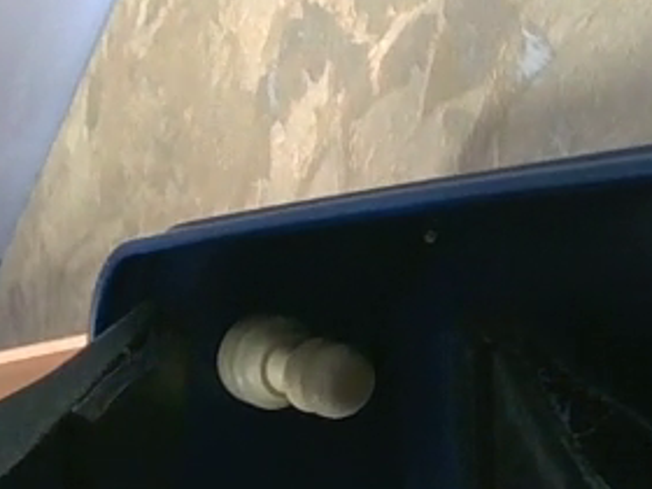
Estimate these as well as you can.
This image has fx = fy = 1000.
The real-world distance between the spot at x=583, y=96 and the spot at x=101, y=175 is approximately 20.7 cm.
In the depth comparison of the spot at x=101, y=175 and the spot at x=338, y=289, the closer one is the spot at x=338, y=289.
The camera is separated from the spot at x=529, y=362 by 11.4 cm.
The spot at x=597, y=364 lies at roughly 14.2 cm from the camera.
